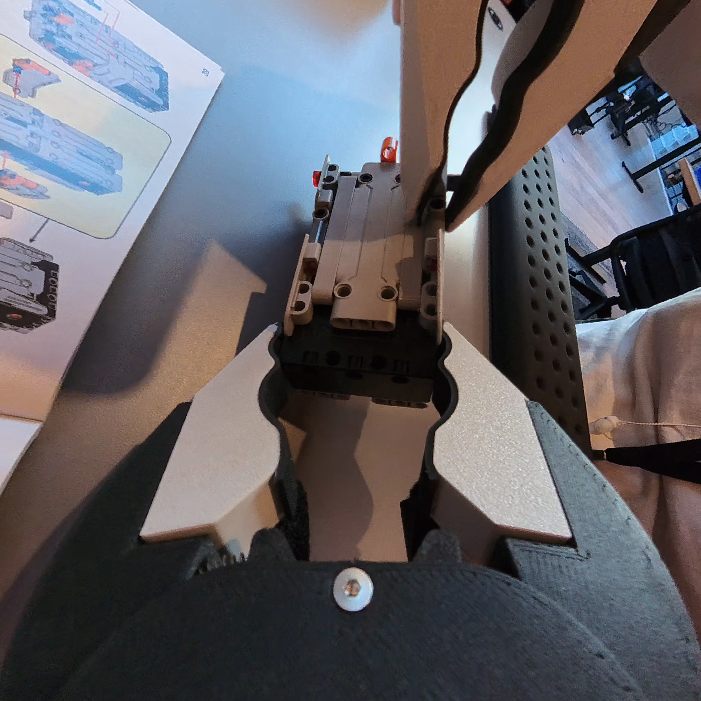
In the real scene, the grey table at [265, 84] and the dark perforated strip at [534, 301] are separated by 233 mm, point to point.
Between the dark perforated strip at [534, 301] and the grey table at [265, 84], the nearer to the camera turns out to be the grey table.
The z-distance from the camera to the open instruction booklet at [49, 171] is 120 mm.
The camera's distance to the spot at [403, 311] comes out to 124 mm.
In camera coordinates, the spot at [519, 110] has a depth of 103 mm.
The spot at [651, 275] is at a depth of 1533 mm.
